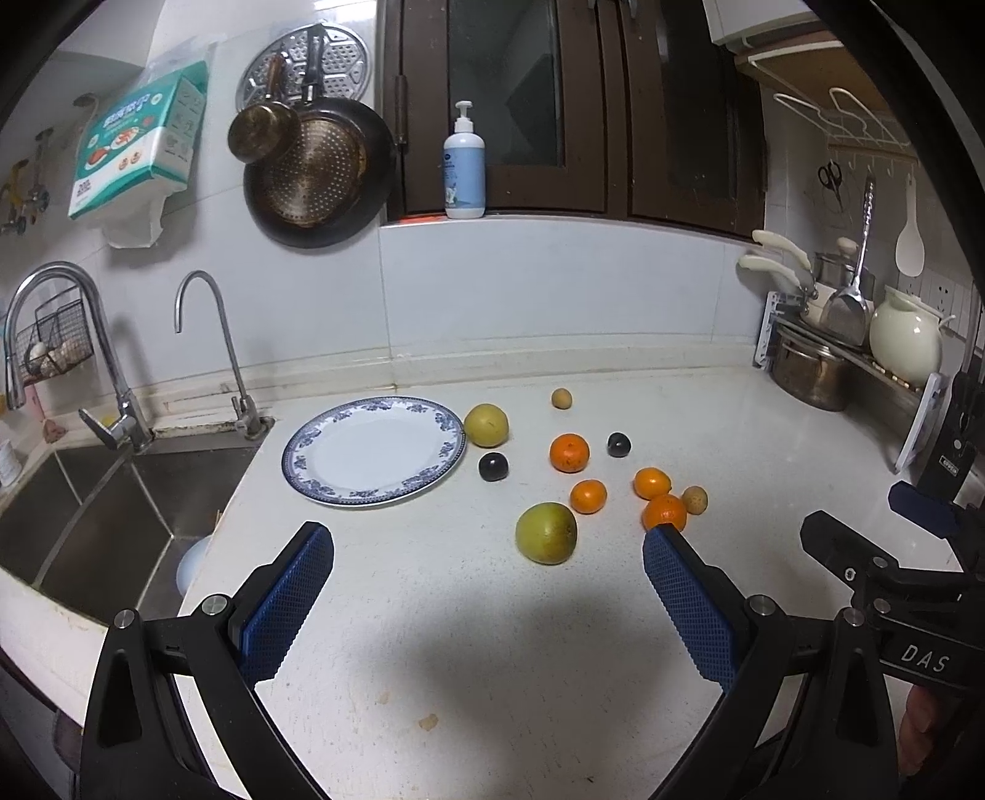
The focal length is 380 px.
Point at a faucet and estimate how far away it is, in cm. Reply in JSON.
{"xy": [251, 423], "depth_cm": 47.9}
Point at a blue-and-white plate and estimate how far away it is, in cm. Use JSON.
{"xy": [374, 451], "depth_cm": 42.2}
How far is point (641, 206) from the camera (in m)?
0.549
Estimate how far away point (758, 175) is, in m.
0.516
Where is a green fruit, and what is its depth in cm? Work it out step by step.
Position in the image: (545, 528)
Opposite edges: (516, 533), (576, 533)
Span in pixels = 576 − 516 = 60 px
Actual span ≈ 4.6 cm
Distance = focal length × actual span / span in pixels = 380 × 4.6 / 60 = 29.1 cm
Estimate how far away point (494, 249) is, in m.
0.506
